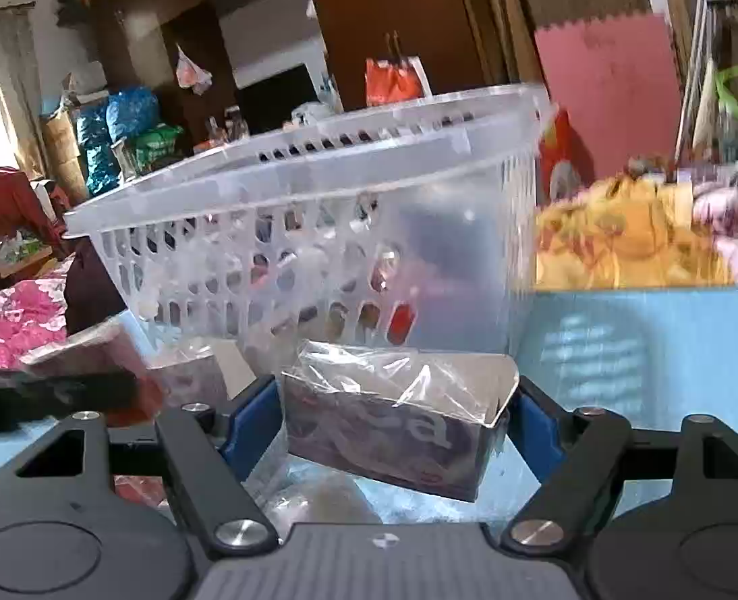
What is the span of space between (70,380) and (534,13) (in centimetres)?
271.5

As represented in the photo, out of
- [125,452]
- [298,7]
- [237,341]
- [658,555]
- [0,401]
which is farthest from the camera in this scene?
[298,7]

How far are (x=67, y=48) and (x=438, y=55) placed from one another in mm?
2985

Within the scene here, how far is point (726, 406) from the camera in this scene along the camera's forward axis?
172 mm

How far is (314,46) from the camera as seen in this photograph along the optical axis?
2.795m

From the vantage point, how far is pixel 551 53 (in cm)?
220.3

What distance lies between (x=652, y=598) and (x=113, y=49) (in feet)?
12.790

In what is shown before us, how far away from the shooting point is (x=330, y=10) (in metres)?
2.219

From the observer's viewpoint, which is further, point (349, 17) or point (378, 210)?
point (349, 17)

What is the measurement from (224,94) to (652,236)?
10.008ft

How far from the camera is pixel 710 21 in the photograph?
44.12 inches

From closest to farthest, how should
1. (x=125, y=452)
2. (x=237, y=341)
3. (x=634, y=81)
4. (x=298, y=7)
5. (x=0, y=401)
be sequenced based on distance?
(x=125, y=452) < (x=0, y=401) < (x=237, y=341) < (x=634, y=81) < (x=298, y=7)

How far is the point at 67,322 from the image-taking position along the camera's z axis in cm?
120.7

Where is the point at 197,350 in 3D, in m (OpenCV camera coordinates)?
(-0.090, 0.027, 0.252)

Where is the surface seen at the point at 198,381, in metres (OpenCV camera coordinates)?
(-0.086, 0.042, 0.243)

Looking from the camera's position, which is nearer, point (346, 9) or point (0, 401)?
point (0, 401)

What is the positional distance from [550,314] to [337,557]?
0.816 feet

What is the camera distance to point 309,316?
9.03 inches

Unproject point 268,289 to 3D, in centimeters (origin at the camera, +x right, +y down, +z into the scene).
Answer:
(-4.7, -0.4, 23.1)

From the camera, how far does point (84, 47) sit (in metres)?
3.094

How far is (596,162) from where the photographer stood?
233.8cm

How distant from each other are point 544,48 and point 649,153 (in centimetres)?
76.1

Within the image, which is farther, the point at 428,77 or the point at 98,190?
the point at 98,190
